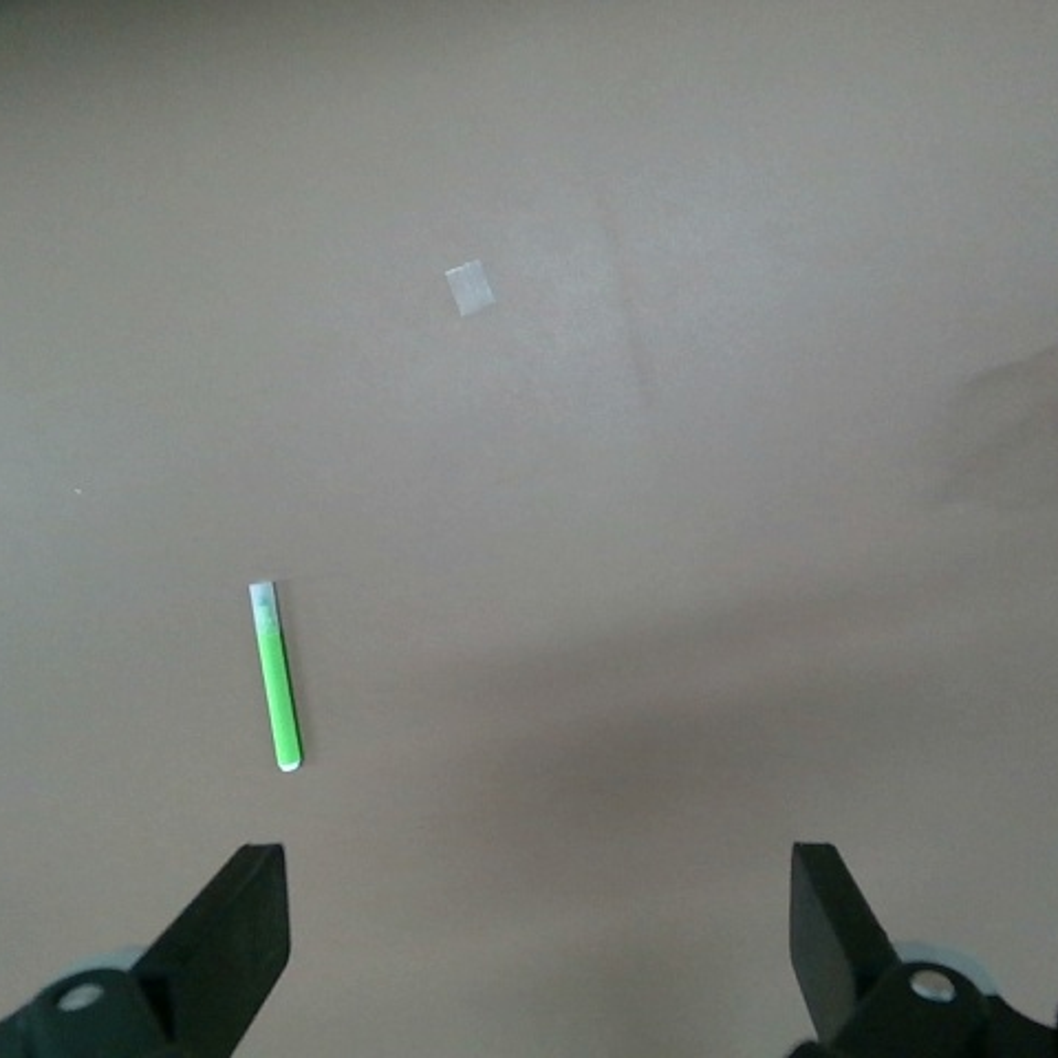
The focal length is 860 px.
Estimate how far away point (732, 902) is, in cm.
59.0
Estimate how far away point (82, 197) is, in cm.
55.8
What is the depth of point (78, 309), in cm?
56.7
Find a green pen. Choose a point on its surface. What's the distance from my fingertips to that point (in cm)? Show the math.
Where the fingertips would meet: at (541, 861), depth ~ 16.4 cm
Green pen: at (263, 594), depth ~ 57.9 cm
Ahead = object depth - fingertip depth = 57.9 - 16.4 = 41.5 cm
Right of the fingertips ~ -21.5 cm
Down from the fingertips ~ -2.5 cm
Distance = sqrt(ahead**2 + right**2 + down**2) = sqrt(41.5**2 + (-21.5)**2 + (-2.5)**2) = 46.8 cm
